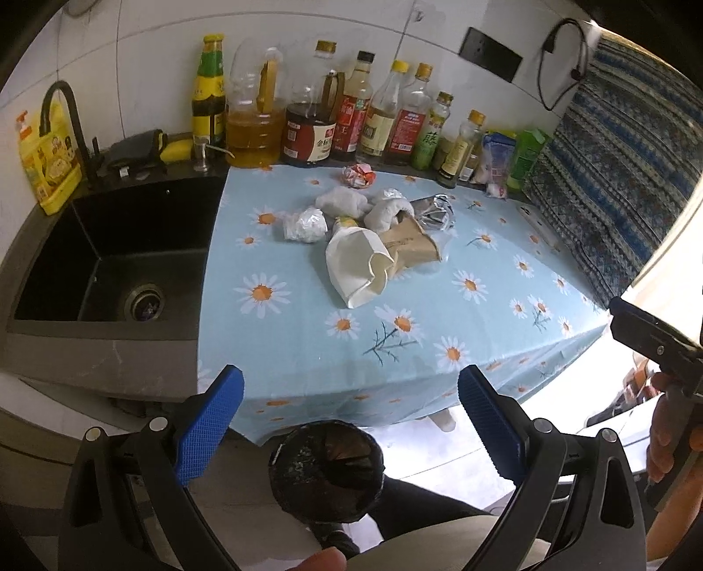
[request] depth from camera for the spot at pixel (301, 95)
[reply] I'd say 39.5 centimeters.
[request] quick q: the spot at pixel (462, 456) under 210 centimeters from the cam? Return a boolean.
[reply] True
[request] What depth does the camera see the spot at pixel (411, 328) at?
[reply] The depth is 32.8 centimeters.
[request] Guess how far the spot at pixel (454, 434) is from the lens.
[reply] I'd estimate 109.9 centimeters.
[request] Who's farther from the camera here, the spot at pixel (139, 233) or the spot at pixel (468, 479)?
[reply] The spot at pixel (468, 479) lies farther out.
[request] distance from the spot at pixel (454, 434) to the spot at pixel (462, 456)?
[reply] Close to 12.1 centimeters.
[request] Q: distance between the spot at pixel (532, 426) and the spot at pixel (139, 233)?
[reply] roughly 68.1 centimeters
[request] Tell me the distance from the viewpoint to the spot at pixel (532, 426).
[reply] Approximately 6.5 centimeters.
